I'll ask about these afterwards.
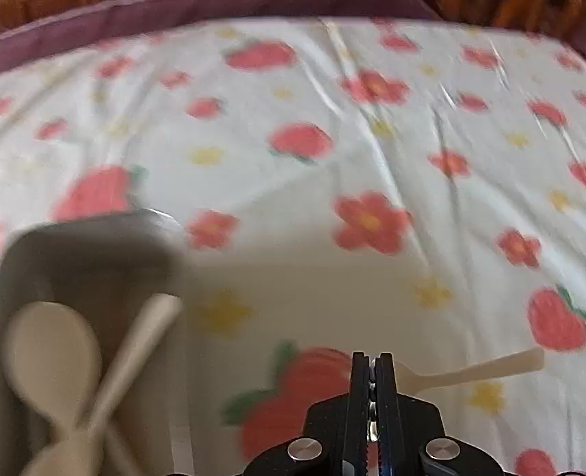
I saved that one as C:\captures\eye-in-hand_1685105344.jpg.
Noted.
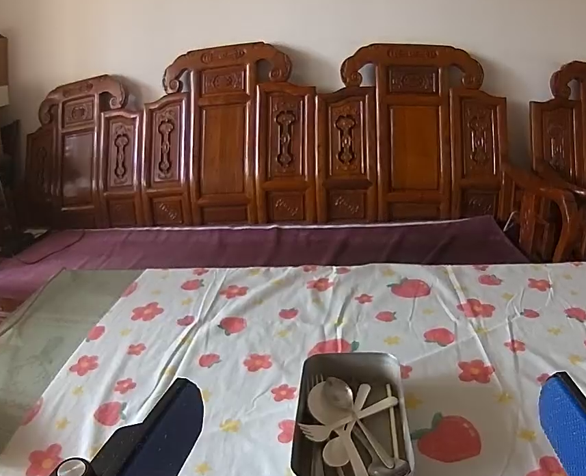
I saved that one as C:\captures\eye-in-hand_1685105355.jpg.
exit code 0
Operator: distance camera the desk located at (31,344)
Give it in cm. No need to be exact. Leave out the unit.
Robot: 70
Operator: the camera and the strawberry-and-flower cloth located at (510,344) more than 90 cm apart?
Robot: nope
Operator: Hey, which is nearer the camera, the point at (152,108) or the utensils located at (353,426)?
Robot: utensils located at (353,426)
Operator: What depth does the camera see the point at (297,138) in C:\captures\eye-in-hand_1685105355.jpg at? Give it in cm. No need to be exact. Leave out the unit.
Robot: 152
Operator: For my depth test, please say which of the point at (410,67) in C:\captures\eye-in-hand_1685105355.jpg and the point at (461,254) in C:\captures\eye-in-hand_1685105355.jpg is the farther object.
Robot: point at (410,67) in C:\captures\eye-in-hand_1685105355.jpg
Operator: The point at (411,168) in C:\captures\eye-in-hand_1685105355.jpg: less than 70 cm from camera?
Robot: nope
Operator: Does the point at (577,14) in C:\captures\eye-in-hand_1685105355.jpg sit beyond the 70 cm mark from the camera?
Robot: yep
